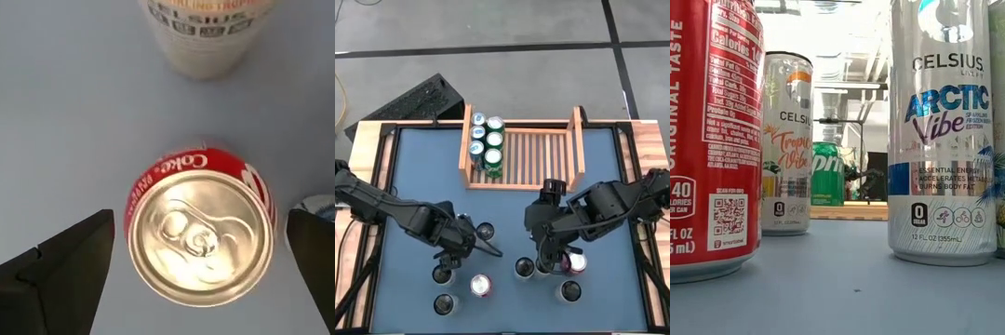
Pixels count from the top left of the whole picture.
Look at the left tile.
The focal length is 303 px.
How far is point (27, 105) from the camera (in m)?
0.223
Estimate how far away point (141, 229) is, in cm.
10.9
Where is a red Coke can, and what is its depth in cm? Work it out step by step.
Location: (198, 236)
Opposite edges: (178, 153), (225, 304)
Span in the image = sqrt((225 - 178)^2 + (304 - 153)^2) = 158 px
Real span: about 5.8 cm
Depth = focal length * real span / span in the image = 303 * 5.8 / 158 = 11.1 cm
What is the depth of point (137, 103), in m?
0.220
